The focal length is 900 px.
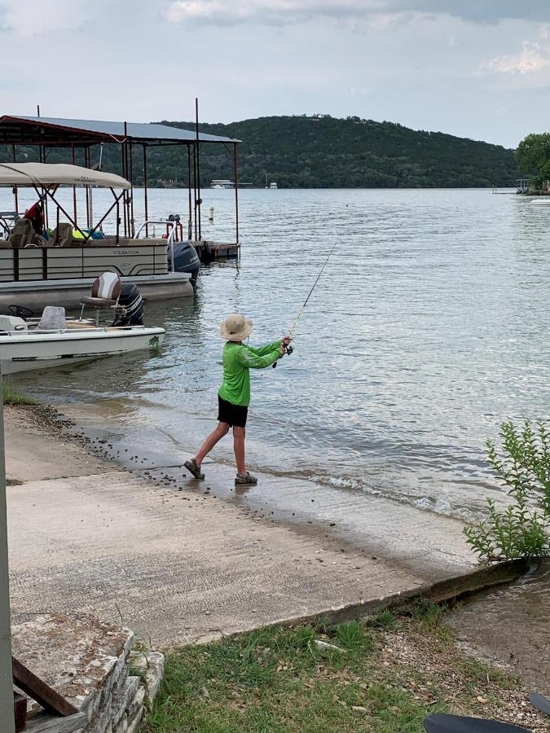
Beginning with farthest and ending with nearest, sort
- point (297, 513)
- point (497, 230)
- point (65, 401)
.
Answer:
point (497, 230) > point (65, 401) > point (297, 513)

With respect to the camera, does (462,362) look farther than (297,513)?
Yes

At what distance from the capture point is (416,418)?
1290 cm

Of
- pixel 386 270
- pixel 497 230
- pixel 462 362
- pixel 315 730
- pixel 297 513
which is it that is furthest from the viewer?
pixel 497 230

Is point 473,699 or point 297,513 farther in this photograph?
point 297,513

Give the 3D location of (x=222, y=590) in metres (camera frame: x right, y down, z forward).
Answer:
(-0.31, 1.33, 5.36)

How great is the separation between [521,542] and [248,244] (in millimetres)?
50114

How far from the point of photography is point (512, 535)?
655cm

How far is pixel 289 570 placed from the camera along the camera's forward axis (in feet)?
19.1

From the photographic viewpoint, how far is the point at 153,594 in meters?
5.20

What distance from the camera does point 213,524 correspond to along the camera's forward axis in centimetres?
693

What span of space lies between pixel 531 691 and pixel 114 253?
20.0 meters

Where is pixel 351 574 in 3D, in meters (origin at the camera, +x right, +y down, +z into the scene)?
(0.50, 1.36, 5.89)

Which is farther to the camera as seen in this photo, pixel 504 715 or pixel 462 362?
pixel 462 362

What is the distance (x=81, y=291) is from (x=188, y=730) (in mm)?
19268

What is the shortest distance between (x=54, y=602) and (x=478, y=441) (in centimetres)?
758

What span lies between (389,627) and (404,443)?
249 inches

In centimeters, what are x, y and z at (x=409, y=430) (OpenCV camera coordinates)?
(181, 86, 1215)

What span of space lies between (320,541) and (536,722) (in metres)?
2.69

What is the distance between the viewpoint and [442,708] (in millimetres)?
4242

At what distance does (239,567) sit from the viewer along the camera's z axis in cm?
580

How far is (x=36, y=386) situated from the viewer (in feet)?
47.2

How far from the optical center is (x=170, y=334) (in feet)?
69.4
